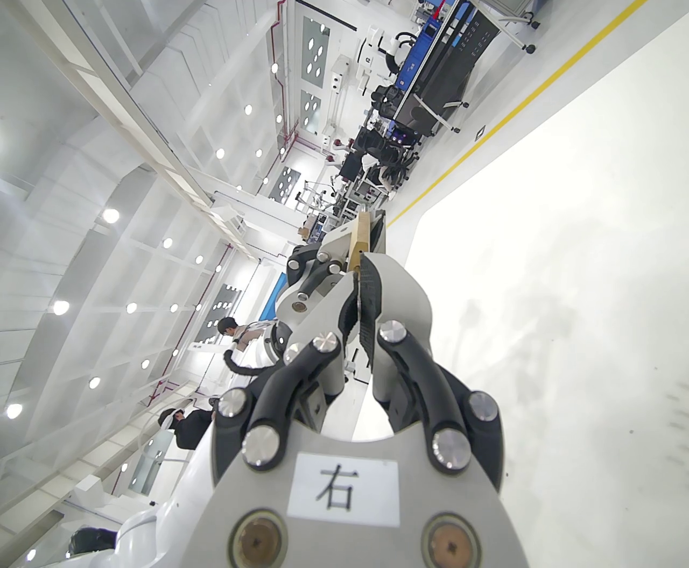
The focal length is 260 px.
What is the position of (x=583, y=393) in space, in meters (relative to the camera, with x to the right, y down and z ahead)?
(0.168, 0.089, 0.169)

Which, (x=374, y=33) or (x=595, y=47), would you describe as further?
(x=374, y=33)

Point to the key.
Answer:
(354, 266)

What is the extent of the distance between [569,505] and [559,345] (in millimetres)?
111

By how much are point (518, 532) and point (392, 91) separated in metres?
4.530

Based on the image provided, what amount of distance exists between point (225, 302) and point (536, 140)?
276.31 inches

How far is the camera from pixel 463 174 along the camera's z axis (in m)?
2.278

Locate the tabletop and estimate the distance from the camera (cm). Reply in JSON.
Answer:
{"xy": [565, 258], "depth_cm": 22.5}

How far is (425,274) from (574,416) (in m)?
0.341

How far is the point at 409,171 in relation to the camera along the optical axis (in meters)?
4.470

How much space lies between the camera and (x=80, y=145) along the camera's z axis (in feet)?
7.931

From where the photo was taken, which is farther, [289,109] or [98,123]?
[289,109]

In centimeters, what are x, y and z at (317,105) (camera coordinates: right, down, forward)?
(-72.9, -425.6, 656.9)

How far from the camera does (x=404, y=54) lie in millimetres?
3318

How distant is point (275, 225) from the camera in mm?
5608

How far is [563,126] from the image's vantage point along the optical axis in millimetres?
283

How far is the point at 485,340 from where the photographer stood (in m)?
0.283

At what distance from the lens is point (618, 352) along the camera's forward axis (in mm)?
158

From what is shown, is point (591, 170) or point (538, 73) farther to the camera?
point (538, 73)
